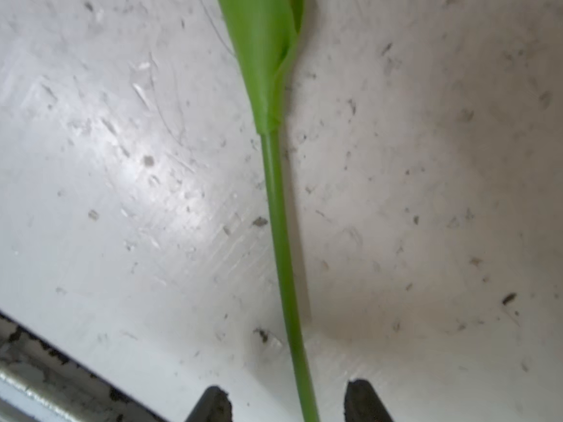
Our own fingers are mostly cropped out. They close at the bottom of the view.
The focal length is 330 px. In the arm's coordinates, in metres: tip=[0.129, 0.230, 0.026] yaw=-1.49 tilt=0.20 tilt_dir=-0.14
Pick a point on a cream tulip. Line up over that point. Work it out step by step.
Cream tulip: pixel (279, 237)
Spot straight below the gripper: (280, 356)
Error right in the picture ≈ -0.001 m
Error up in the picture ≈ 0.043 m
Picture right, in the arm's axes = (cos(yaw), sin(yaw)) = (cos(-1.49), sin(-1.49)) = (0.081, -0.997)
Picture up, in the arm's axes = (-sin(yaw), cos(yaw)) = (0.997, 0.081)
Move = error right · picture right + error up · picture up = -0.001 · (0.081, -0.997) + 0.043 · (0.997, 0.081) = (0.043, 0.004) m
Target = tip + move = (0.129, 0.230) + (0.043, 0.004) = (0.172, 0.234) m
Distance to move = √(0.043² + 0.004²) = 0.043 m
Lined up before moving (within 0.02 m)? 0.043 ≥ 0.02, so no
